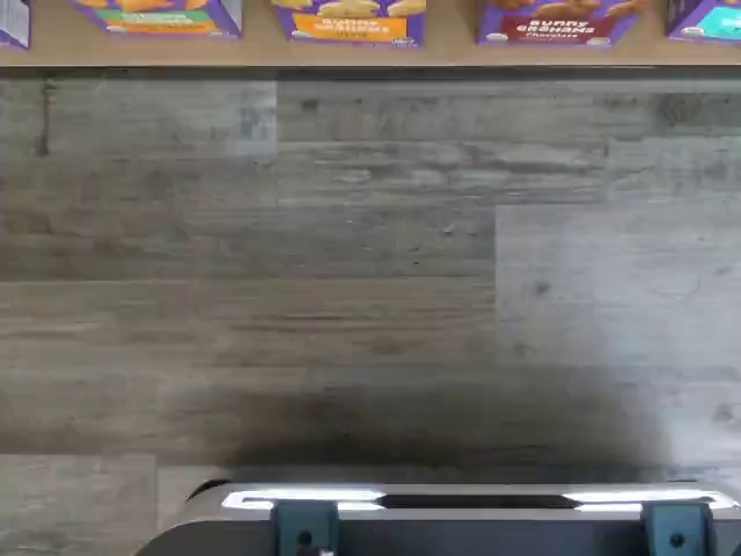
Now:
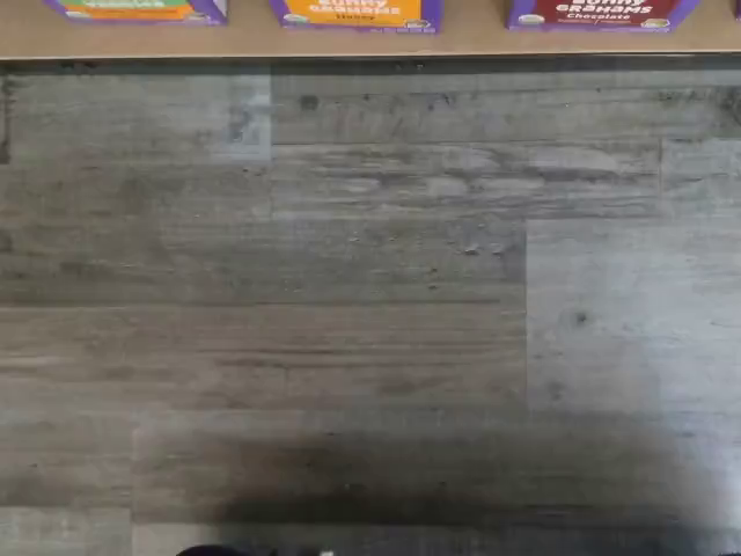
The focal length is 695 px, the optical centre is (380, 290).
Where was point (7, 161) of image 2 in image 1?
[45, 154]
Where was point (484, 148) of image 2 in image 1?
[459, 145]
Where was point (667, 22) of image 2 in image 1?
[608, 40]
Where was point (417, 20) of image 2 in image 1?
[403, 37]
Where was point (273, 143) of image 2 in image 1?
[279, 139]
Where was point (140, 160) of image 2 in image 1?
[164, 154]
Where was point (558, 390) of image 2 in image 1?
[523, 349]
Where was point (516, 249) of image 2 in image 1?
[487, 230]
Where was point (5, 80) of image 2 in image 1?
[44, 84]
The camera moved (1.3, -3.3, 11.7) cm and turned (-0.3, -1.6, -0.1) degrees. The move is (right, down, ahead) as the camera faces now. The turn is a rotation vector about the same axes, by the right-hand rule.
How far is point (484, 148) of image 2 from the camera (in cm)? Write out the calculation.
Same point in image 1: (459, 145)
Lens distortion: small
With the camera's turn undone = (459, 145) rotated by (0.3, 1.6, 0.1) degrees = (479, 141)
Shift in y = 141 − 148 = -7 px, too small to triangulate
Depth ≈ 67.4 cm
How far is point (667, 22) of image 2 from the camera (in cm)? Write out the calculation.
Same point in image 1: (608, 40)
Lens distortion: small
With the camera's turn undone = (608, 40) rotated by (0.3, 1.6, 0.1) degrees = (631, 34)
Shift in x = 631 − 667 = -36 px
Pixels from centre = 631 − 380 = 251 px
Depth = (focal length × move right − pixels from centre × move ahead) ÷ shift = (695 × 1.3 − 251 × 11.7) ÷ (-36) = (903.5 − 2936.7) ÷ (-36) = -2033.2 ÷ (-36) = 56.5 cm
